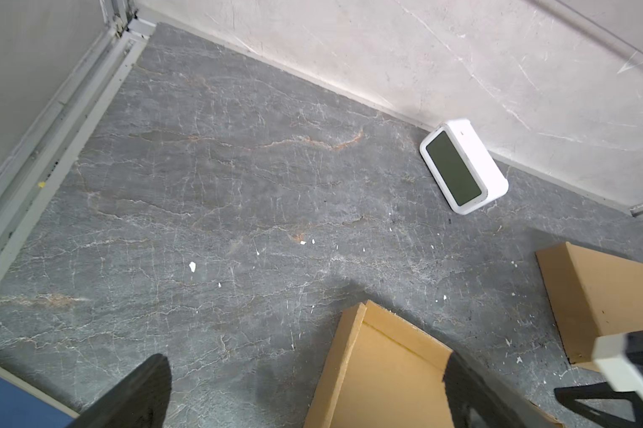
Determine the displacement, expressed in the gripper frame, that brings the fingertips to the box at <377, 400>. Report lengths in cm. A rough figure will do.
right: 8, down: 23 and forward: 13

Robot, is the white clock at <463, 165> under 100 centimetres from your finger tips?
yep

